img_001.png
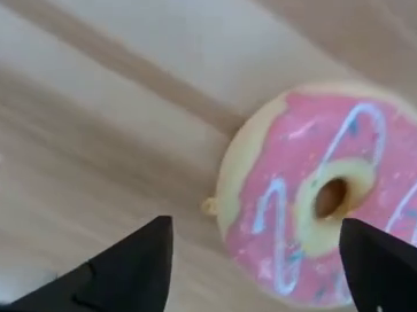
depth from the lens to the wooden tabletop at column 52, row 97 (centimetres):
12.5
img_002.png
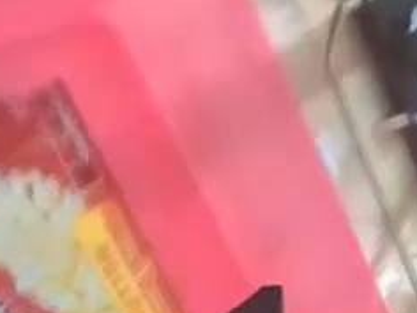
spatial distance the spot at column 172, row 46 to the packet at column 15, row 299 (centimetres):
12.9
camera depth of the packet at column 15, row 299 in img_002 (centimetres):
19.9
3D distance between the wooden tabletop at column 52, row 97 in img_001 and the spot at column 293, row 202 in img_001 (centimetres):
8.5
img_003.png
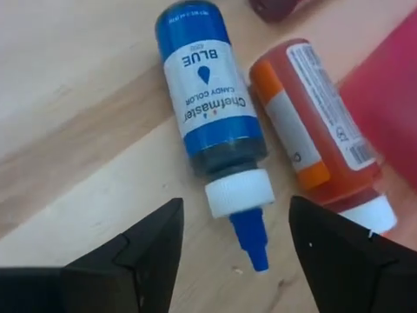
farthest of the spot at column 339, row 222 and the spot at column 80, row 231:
spot at column 80, row 231
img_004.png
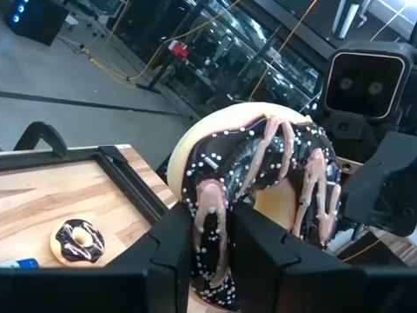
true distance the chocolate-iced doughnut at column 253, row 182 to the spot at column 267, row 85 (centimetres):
462.1
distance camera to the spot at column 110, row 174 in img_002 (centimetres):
24.6
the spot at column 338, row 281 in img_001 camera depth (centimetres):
12.6
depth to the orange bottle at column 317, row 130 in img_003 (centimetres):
12.5
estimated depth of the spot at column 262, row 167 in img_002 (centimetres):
27.3
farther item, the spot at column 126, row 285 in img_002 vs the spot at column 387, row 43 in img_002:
spot at column 387, row 43 in img_002
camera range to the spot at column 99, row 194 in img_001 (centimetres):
13.6
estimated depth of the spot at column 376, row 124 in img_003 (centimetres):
15.8
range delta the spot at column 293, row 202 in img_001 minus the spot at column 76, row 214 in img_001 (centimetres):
-2.0
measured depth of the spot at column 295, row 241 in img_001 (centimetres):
12.0
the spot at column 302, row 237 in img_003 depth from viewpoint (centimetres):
9.3
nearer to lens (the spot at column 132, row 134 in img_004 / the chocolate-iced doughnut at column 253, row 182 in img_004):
chocolate-iced doughnut at column 253, row 182 in img_004
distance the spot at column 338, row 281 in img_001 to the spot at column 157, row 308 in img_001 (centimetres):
6.9
